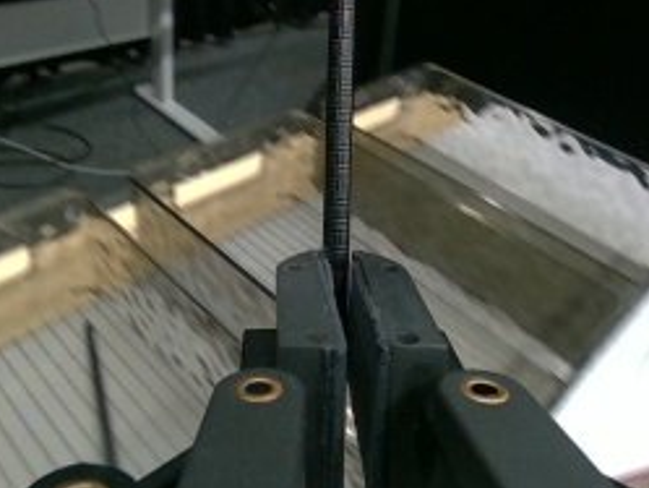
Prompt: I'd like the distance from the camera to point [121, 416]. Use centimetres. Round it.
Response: Its depth is about 30 cm.

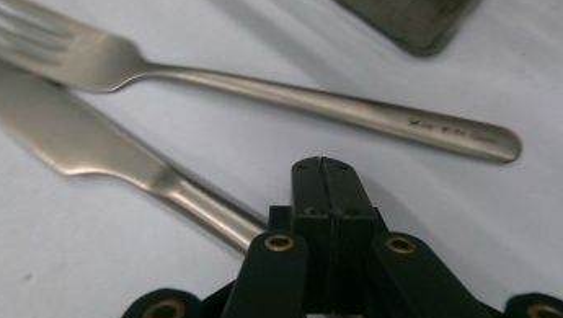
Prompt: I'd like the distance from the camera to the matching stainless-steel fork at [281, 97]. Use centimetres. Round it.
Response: Its depth is about 12 cm.

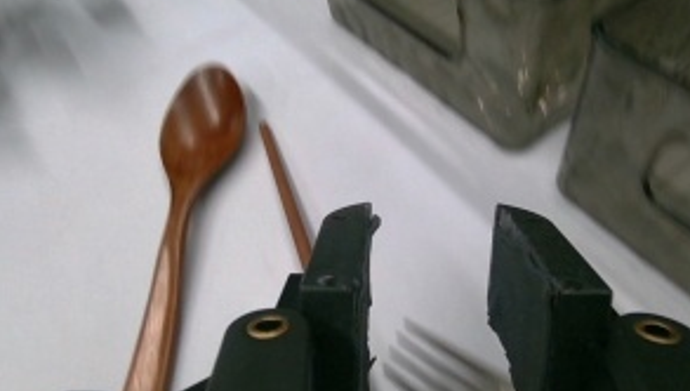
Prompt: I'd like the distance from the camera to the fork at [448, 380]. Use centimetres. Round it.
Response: Its depth is about 17 cm.

